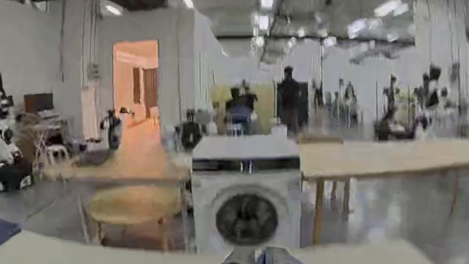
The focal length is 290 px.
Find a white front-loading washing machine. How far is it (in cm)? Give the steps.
Position in the image: (245, 179)
Edge pixels: (192, 196), (301, 193)
Size in pixels = √((301 − 192)² + (196 − 193)²) = 109 px
True size ≈ 58.1 cm
Distance from the camera = focal length × true size ÷ size in pixels = 290 × 58.1 ÷ 109 = 154.6 cm
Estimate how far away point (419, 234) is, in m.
2.13
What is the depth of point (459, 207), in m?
2.52
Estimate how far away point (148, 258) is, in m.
0.98
